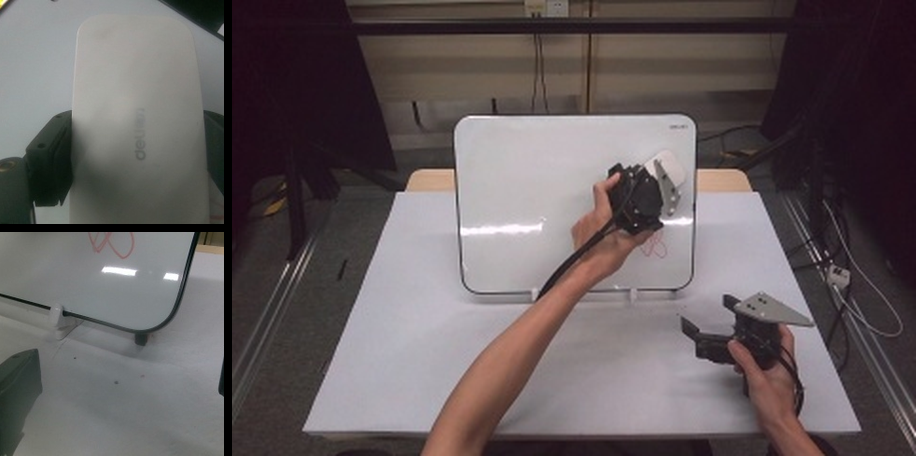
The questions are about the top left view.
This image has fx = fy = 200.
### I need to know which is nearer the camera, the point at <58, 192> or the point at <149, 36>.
the point at <58, 192>

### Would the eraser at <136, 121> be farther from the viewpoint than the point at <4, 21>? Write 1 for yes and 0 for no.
0

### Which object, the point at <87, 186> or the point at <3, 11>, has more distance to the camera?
the point at <3, 11>

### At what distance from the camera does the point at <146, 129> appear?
about 3.5 inches

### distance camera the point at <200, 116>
about 3.6 inches

